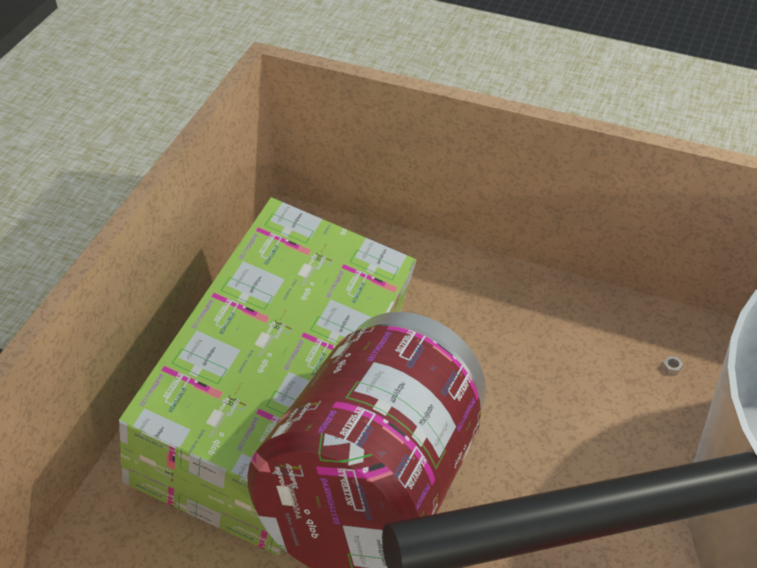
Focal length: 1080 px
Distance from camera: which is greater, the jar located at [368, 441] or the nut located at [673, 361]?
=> the nut
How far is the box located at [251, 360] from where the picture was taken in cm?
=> 55.5 cm
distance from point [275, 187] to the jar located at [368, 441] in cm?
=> 33.3 cm
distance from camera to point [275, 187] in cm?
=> 73.8 cm
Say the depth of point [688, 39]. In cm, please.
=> 196.2 cm
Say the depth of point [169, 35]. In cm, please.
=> 88.2 cm
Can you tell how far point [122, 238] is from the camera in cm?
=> 56.3 cm
